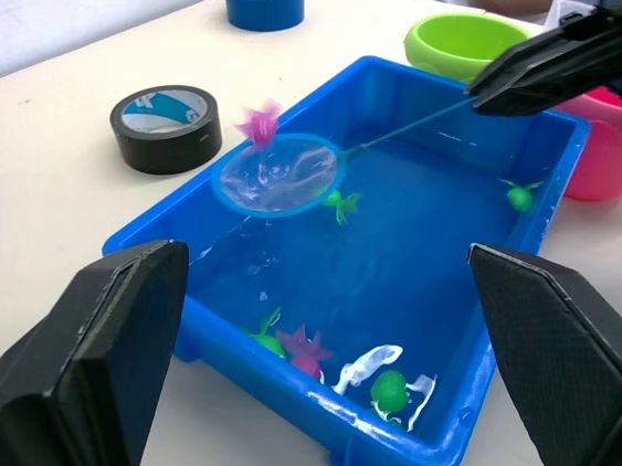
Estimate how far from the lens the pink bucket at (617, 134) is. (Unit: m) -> 0.301
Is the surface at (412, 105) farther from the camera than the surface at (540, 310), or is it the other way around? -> surface at (412, 105)
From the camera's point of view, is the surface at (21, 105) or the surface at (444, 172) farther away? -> surface at (21, 105)
